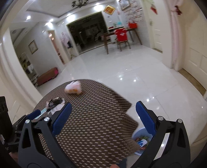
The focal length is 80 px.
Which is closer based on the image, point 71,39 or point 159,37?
point 159,37

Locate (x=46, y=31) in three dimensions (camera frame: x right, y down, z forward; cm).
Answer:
(-239.5, -202.8, 219.9)

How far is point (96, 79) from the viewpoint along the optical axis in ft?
5.69

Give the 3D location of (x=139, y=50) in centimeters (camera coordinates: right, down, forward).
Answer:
(118.8, -102.1, 237.8)

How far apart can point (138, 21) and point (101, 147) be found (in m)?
3.24

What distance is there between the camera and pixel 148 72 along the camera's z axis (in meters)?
1.38

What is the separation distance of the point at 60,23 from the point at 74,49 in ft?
6.24

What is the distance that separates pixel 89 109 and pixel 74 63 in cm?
355.1

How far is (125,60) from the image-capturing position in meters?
2.02

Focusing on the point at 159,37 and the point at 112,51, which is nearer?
the point at 159,37

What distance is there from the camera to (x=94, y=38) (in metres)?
4.78

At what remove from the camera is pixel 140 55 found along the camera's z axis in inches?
79.46

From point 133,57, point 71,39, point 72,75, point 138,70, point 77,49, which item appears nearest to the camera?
point 138,70

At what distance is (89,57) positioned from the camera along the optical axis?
3.27m

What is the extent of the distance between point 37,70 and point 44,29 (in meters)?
1.94

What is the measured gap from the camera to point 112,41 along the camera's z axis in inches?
157.91

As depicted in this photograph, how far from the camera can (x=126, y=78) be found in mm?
1445
